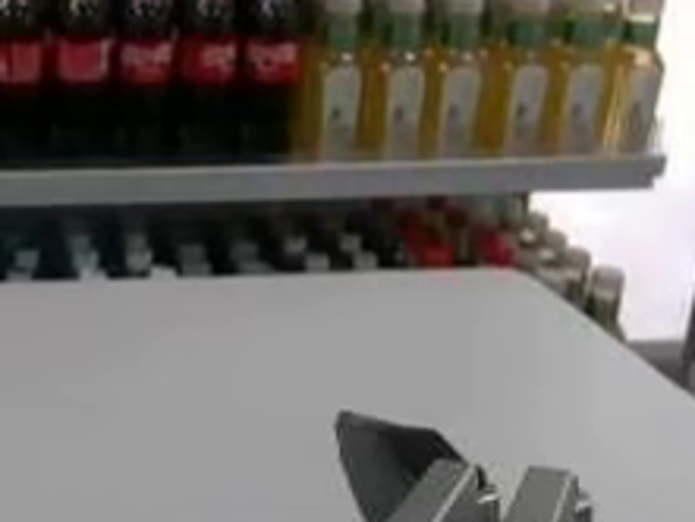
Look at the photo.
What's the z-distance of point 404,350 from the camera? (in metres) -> About 0.623 metres.
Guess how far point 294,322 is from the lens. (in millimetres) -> Looks like 641 millimetres.
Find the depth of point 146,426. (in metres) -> I'd say 0.507 metres.
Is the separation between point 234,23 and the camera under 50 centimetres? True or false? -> false
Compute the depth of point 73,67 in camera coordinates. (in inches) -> 42.9 inches, roughly.
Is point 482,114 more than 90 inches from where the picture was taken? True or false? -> false
